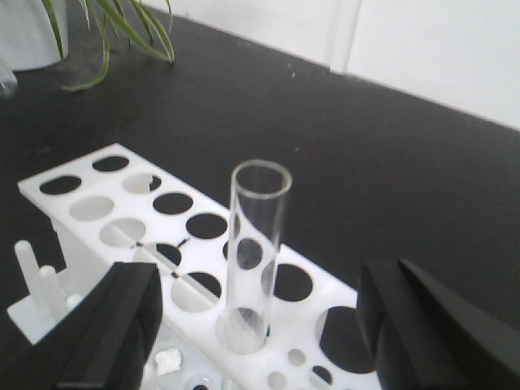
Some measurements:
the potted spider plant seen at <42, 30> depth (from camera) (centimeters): 58.0
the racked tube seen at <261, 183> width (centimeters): 1.7
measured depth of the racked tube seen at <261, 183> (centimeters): 13.6
